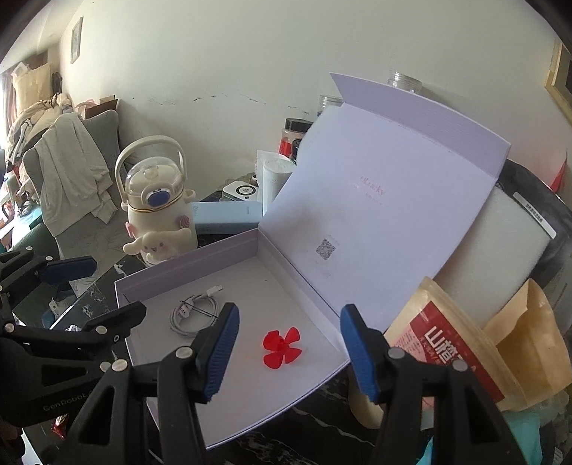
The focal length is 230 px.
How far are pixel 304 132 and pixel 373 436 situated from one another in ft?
1.62

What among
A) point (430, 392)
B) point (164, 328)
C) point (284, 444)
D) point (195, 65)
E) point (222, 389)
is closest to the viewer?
point (430, 392)

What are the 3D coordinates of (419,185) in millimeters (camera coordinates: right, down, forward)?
(136, -50, 203)

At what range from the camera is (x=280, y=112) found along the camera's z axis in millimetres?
468

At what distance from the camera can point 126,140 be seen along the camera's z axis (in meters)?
0.84

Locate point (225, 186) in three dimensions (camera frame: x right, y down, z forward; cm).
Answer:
(-13.4, -10.2, 49.1)

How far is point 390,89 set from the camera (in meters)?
0.19

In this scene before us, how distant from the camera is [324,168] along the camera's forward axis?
279mm

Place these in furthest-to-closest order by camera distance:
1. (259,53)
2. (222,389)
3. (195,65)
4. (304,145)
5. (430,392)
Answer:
1. (195,65)
2. (259,53)
3. (304,145)
4. (222,389)
5. (430,392)

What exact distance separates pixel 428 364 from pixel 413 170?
20.1cm

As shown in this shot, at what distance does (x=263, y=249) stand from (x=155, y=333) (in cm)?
19.9

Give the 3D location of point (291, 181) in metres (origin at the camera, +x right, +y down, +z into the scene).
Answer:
(0.007, -0.071, 0.310)

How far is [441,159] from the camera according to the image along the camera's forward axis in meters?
0.19

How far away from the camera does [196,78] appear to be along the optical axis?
51.5 centimetres

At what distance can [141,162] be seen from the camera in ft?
0.81

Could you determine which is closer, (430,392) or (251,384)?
(430,392)

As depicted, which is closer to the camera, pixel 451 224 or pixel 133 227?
pixel 451 224

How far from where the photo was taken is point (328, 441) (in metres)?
0.17

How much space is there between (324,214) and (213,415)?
266mm

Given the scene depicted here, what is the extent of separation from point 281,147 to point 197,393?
17.91 inches

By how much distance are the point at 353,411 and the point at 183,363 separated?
0.758 ft

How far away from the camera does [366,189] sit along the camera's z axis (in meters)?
0.24

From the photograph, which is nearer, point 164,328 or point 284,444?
point 284,444
